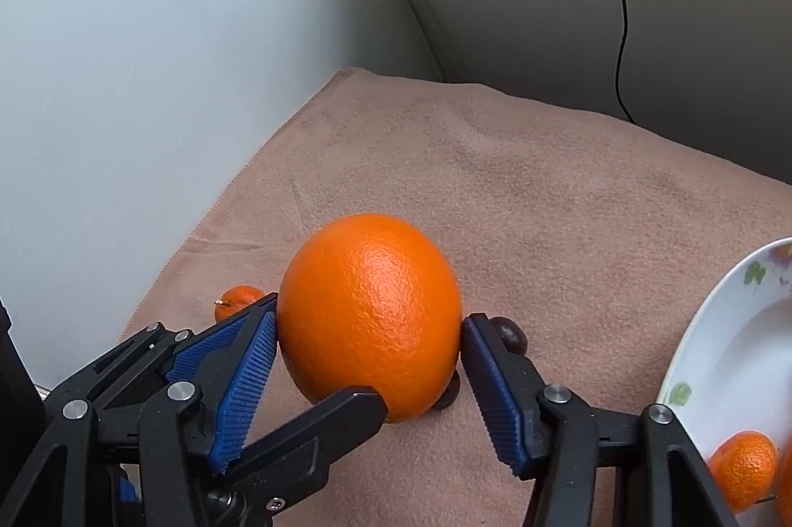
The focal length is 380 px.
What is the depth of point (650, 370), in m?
0.128
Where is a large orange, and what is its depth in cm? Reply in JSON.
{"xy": [370, 300], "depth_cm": 10.0}
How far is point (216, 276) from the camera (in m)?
0.305
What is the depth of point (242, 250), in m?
0.310
